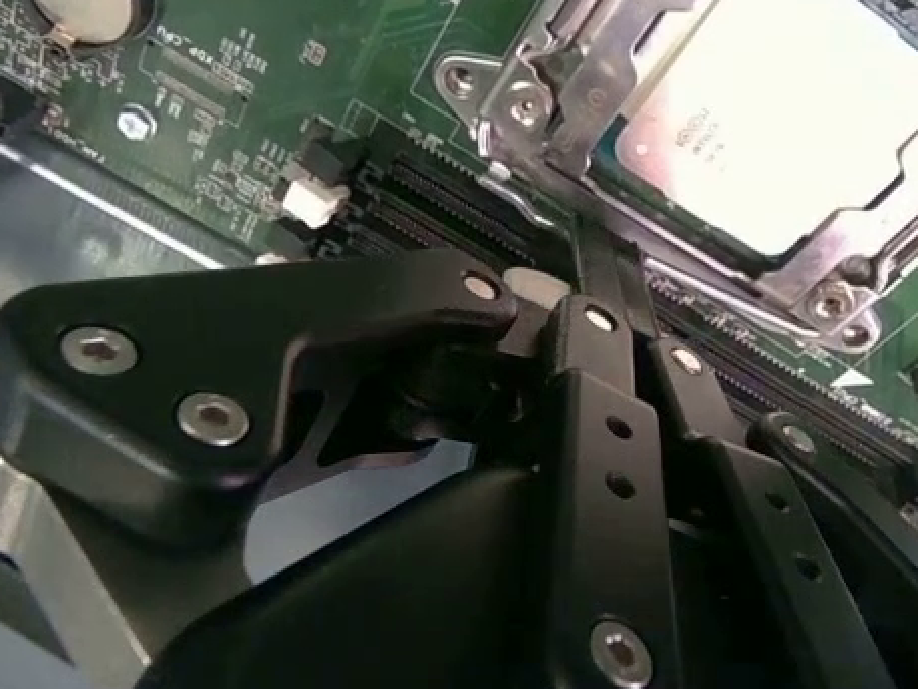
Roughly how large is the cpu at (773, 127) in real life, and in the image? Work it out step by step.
True span ≈ 4.3 cm
Edges: (700, 216), (870, 10)
Span in the image = sqrt((870 - 700)^2 + (216 - 10)^2) = 267 px
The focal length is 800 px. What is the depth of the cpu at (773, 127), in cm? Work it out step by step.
Distance from the camera = focal length * true span / span in the image = 800 * 4.3 / 267 = 12.9 cm
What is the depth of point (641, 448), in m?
0.09
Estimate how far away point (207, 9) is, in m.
0.15
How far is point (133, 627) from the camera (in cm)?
6.2
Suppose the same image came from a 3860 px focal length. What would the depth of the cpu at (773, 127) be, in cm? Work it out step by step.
Distance from the camera = focal length * true span / span in the image = 3860 * 4.3 / 267 = 62.2 cm
